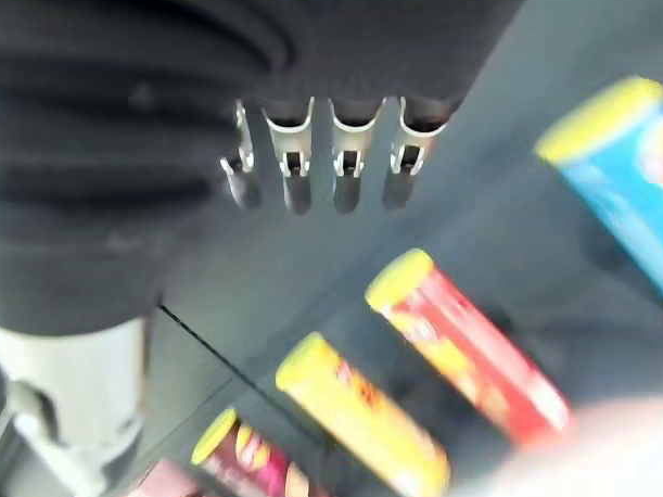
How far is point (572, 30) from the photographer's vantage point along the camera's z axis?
0.366 meters

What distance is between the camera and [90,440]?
0.340 ft

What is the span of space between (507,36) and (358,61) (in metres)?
0.406

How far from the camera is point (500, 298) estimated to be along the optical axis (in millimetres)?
463

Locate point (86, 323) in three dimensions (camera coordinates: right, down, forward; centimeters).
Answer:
(-5.7, 1.7, 7.7)

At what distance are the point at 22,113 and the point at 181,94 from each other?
2.2cm

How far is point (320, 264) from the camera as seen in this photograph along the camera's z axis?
1.438 feet

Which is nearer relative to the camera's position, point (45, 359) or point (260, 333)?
point (45, 359)

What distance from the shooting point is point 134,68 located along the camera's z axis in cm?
5.1

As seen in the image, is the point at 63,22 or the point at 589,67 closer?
the point at 63,22

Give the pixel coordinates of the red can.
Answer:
[467,349]

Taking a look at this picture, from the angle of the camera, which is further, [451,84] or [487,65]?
[487,65]

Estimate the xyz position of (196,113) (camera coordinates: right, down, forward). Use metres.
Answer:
(-0.024, -0.024, 0.061)

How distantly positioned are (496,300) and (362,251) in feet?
0.640

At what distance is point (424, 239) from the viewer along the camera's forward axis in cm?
44.2

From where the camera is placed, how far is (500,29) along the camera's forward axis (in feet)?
0.208

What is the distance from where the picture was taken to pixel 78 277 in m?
0.068

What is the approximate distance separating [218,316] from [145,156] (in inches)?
17.74

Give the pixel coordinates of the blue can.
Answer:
(628,166)
